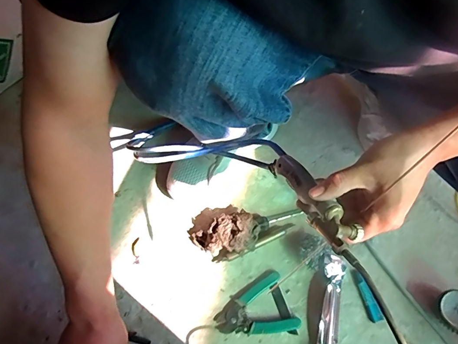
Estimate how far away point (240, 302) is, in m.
0.572
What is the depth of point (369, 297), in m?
0.586
